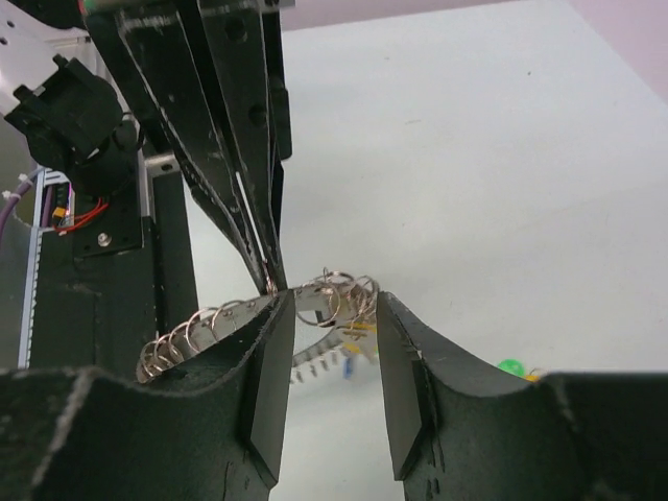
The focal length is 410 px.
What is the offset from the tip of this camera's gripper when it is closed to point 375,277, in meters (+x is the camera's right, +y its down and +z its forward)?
(0.041, 0.009, 0.297)

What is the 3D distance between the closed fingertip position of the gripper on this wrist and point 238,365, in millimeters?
72

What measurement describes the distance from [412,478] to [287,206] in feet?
1.387

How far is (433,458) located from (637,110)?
71.3cm

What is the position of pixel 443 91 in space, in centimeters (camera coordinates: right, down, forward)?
(15.2, -23.7, 59.3)

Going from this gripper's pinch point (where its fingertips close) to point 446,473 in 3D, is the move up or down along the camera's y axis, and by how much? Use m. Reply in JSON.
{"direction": "down", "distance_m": 0.018}

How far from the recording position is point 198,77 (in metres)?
0.161

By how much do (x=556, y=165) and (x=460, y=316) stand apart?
0.264 metres

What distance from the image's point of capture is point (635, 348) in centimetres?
41.6

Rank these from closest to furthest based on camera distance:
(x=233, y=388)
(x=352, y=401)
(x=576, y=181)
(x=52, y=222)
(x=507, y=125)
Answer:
(x=233, y=388) → (x=352, y=401) → (x=52, y=222) → (x=576, y=181) → (x=507, y=125)

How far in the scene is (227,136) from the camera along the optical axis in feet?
0.582

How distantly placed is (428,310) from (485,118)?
1.006 feet

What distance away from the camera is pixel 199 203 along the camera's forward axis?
22.0cm

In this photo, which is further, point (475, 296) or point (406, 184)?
point (406, 184)

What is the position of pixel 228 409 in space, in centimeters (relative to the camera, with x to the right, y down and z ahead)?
(-1.7, 2.4, 6.3)

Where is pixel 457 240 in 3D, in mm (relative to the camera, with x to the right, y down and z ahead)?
(138, -15, 473)

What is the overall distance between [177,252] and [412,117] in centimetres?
35.6

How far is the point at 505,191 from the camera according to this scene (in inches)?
20.08

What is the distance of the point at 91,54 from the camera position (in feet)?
1.843

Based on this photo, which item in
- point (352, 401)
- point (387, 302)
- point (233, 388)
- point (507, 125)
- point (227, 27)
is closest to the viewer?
point (233, 388)

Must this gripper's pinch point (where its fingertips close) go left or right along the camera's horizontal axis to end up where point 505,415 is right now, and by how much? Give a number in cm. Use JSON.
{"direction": "right", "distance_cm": 1.8}

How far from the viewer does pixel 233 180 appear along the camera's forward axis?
18.0 centimetres

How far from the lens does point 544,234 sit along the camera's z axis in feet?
1.580

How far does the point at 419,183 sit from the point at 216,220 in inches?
13.64

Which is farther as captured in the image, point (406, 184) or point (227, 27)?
point (406, 184)

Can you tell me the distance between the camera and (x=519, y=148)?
1.791ft

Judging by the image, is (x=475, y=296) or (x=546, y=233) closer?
(x=475, y=296)
